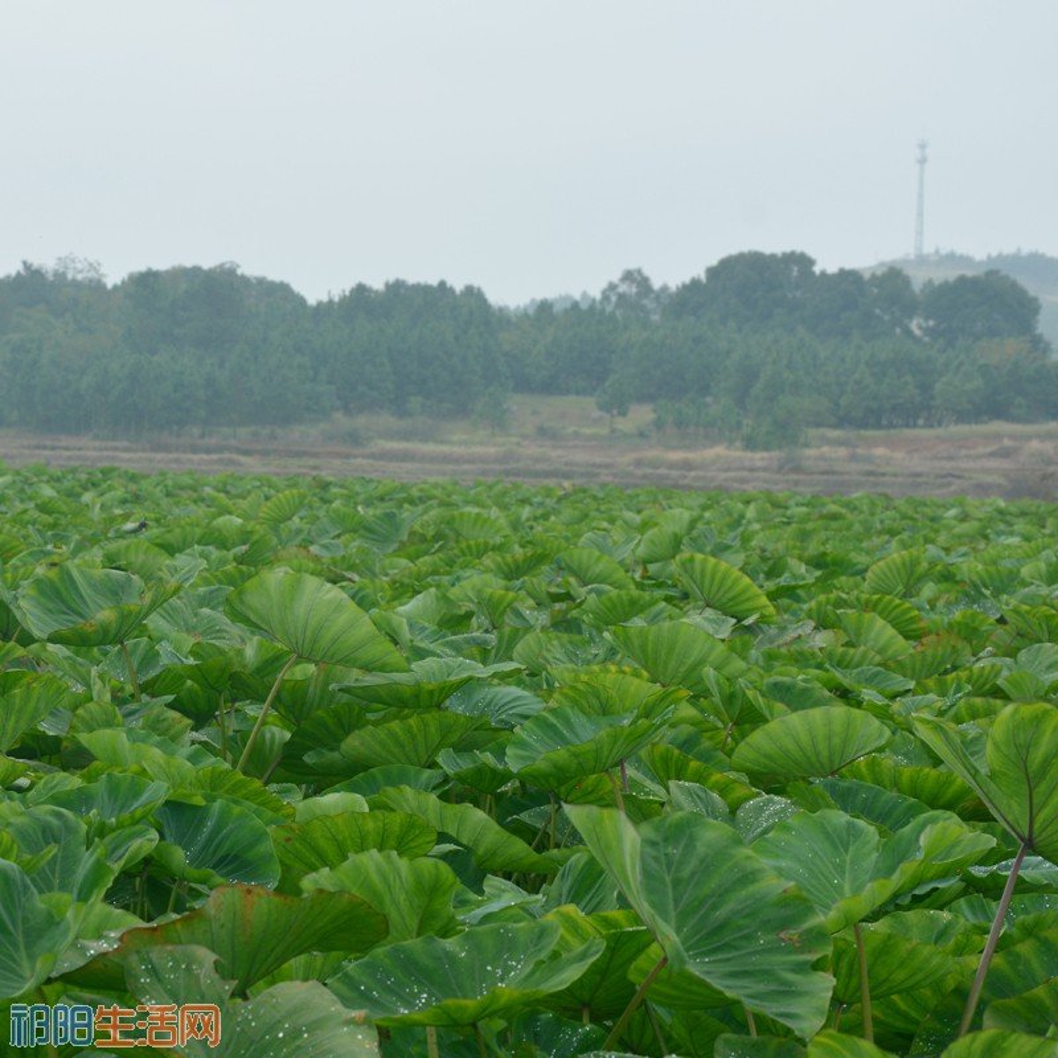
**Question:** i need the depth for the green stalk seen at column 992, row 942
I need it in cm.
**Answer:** Approximately 230.1 cm

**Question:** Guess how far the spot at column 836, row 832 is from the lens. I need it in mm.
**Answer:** Approximately 2570 mm

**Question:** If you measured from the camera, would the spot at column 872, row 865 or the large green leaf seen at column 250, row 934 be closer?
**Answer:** The large green leaf seen at column 250, row 934

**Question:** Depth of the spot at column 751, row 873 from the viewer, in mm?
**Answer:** Approximately 2212 mm

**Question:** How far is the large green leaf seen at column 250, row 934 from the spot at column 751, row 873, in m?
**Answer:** Approximately 0.585 m

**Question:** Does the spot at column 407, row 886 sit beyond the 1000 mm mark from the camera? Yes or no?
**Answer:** Yes

